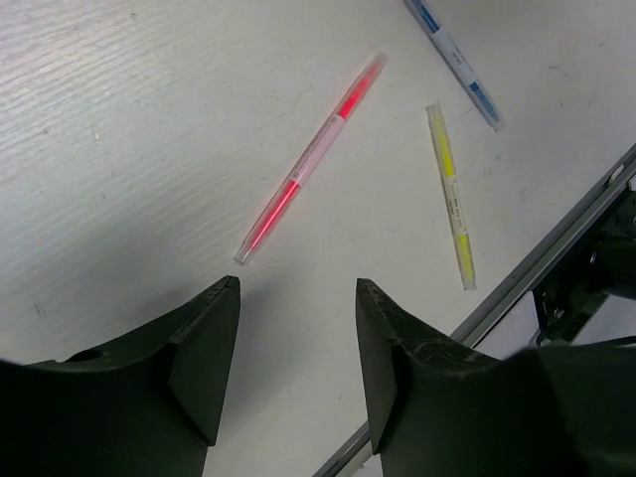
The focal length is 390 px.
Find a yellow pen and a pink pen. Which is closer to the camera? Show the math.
Yellow pen: at (435, 119), depth ≈ 27.2 cm
Pink pen: at (276, 208), depth ≈ 22.2 cm
Depths: 22.2 < 27.2
Closer: pink pen
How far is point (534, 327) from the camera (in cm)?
38.9
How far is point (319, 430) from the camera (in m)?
0.269
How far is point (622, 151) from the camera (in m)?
0.431
